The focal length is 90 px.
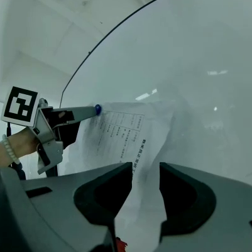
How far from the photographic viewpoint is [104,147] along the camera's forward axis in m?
0.20

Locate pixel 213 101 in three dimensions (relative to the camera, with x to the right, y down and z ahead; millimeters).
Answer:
(100, -26, 79)

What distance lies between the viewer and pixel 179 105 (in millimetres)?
108

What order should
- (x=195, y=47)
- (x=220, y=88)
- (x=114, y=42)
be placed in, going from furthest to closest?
1. (x=114, y=42)
2. (x=195, y=47)
3. (x=220, y=88)

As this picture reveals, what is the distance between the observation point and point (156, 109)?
0.13 m

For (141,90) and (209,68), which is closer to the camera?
(209,68)

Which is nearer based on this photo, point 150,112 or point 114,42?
point 150,112

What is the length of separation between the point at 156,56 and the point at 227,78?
0.427 ft

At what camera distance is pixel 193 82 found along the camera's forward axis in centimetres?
9.7

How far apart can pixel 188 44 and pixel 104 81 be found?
22.5 cm

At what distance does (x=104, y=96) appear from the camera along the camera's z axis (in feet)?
0.78

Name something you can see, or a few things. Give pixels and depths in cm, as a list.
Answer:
- paper (124, 132): 16.4 cm

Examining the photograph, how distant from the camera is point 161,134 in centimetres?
11.8

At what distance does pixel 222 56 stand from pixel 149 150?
6.76 inches

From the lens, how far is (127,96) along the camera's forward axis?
0.588 ft

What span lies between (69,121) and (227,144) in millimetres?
254

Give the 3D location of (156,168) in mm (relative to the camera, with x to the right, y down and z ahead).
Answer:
(38, 56, 116)

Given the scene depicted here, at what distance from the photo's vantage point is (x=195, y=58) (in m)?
0.10
